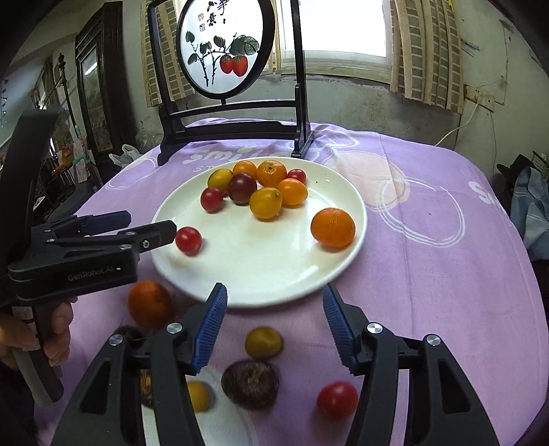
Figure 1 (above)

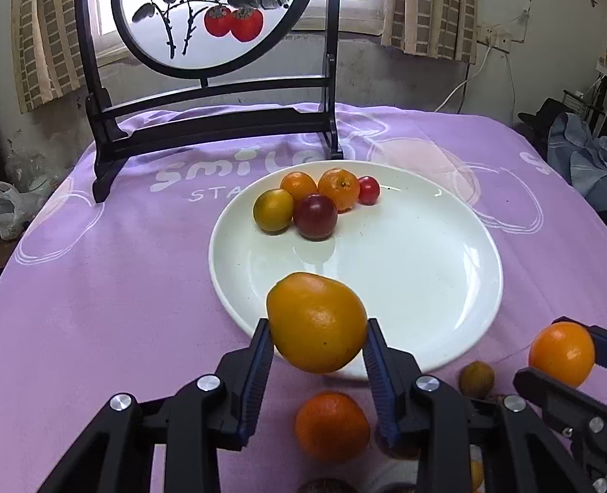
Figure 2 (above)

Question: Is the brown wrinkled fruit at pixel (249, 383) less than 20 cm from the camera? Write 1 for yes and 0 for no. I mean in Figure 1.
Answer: 1

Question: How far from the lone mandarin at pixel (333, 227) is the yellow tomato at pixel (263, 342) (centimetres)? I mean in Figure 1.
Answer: About 11.6 cm.

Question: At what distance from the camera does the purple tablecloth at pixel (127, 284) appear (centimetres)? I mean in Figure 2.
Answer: About 24.2 cm.

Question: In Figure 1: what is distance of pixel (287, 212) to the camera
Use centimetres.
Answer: About 26.5 cm.

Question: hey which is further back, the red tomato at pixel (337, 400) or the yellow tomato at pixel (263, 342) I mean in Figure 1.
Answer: The yellow tomato.

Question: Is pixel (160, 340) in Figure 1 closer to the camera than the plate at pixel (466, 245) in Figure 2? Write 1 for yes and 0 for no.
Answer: 1

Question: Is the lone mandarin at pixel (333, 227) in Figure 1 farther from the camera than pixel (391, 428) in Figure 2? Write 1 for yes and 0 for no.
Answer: 1

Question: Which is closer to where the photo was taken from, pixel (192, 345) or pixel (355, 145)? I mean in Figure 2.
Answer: Pixel (192, 345).

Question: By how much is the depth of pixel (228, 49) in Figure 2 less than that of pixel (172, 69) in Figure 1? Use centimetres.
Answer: 46.6 cm.

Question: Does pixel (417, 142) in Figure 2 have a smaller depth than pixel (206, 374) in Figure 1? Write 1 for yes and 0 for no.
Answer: 0

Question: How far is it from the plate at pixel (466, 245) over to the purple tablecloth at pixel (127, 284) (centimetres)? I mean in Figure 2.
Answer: About 32.7 cm.

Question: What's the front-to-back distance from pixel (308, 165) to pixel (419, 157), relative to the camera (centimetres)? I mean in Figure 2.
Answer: About 5.9 cm.

